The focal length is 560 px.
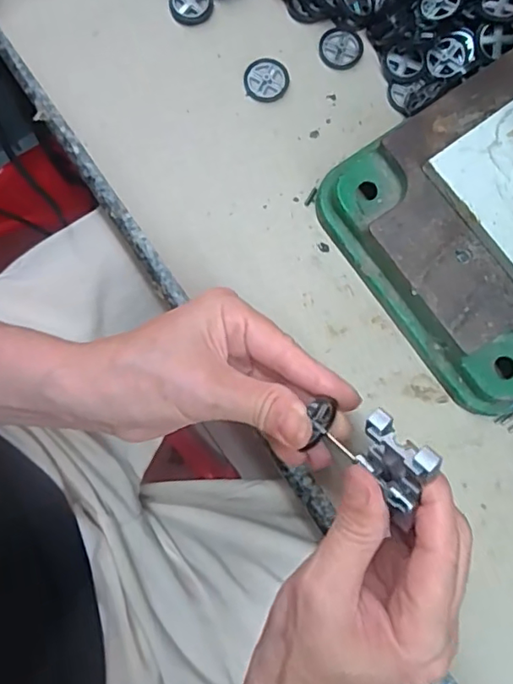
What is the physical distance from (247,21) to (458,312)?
0.738 feet

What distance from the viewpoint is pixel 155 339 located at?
25.7cm

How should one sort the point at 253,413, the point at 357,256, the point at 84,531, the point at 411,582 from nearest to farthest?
the point at 411,582, the point at 253,413, the point at 357,256, the point at 84,531

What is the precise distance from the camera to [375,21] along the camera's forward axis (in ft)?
1.034

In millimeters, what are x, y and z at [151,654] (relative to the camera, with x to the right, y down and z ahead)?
(-75, 223, 442)

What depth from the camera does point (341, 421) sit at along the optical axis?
0.889 feet

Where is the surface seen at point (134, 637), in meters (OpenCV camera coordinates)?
(-0.087, 0.208, 0.435)

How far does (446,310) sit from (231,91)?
186 mm

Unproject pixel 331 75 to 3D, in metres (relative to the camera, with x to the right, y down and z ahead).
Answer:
(0.048, -0.169, 0.331)

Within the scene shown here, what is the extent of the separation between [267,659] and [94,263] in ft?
0.985

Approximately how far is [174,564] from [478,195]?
37.4cm

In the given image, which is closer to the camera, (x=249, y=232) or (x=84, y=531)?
(x=249, y=232)

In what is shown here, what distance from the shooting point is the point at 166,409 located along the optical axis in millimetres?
250

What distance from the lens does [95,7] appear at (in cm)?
33.4

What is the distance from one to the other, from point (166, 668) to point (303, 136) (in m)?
0.392

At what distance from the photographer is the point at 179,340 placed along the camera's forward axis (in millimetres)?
257

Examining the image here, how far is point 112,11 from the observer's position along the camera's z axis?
33.4cm

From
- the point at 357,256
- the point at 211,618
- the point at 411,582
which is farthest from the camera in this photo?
the point at 211,618

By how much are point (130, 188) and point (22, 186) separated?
13.13 inches

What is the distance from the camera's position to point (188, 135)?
0.328 metres

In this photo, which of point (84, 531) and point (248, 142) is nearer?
point (248, 142)

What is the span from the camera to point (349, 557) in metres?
0.238

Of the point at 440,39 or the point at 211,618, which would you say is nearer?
the point at 440,39
